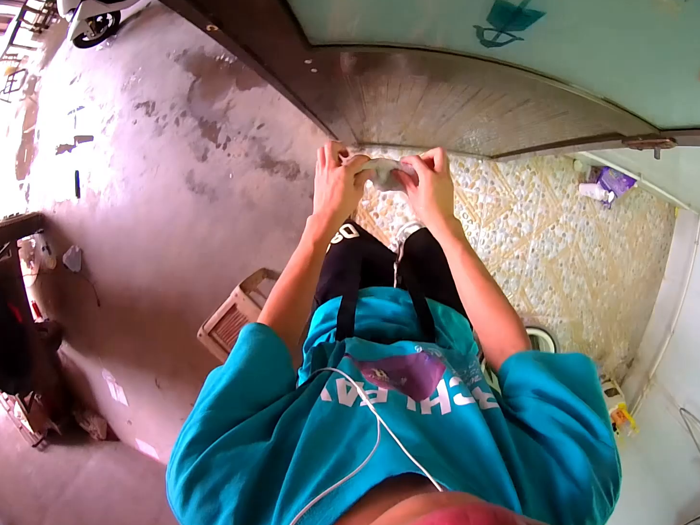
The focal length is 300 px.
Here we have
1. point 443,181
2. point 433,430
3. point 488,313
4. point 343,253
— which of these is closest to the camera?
point 433,430

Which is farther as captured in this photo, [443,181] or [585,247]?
[585,247]

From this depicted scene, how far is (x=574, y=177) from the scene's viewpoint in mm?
1091

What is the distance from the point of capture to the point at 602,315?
1221 millimetres

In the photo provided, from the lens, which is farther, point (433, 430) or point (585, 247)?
point (585, 247)

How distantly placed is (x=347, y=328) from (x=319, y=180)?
0.254 meters

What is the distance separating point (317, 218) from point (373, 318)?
0.663 feet

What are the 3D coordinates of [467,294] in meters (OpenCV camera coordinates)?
(0.177, 0.049, 0.422)

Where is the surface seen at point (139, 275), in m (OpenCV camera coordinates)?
(-1.247, 0.074, 1.427)

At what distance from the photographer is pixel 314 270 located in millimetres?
454

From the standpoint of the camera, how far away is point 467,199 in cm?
122.4

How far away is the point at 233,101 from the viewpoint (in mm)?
1189

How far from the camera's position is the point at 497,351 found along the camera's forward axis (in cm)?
37.7

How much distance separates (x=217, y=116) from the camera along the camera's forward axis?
121.6 centimetres

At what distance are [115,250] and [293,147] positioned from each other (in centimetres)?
130.2

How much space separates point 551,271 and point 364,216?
0.988m

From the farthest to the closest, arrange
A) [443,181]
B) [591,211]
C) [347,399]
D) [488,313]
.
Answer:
[591,211] > [443,181] > [488,313] > [347,399]

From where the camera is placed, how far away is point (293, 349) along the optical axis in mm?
430

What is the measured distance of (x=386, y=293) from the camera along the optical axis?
59.6 cm

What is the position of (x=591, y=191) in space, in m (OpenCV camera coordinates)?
(1.117, -0.340, 1.007)

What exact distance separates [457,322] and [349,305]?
0.718ft

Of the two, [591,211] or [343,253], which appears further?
[591,211]

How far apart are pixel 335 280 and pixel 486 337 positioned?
1.139 ft
